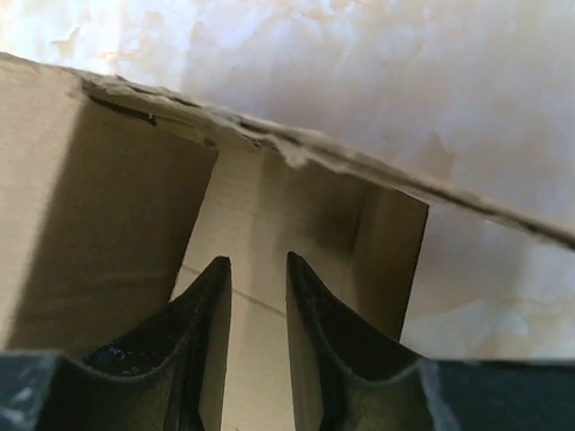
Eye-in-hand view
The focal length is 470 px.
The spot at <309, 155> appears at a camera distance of 0.169 m.
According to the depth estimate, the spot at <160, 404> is 0.054 m from the camera.
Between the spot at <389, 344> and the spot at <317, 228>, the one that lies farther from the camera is the spot at <317, 228>.
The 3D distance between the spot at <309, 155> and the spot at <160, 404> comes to 0.125 m.
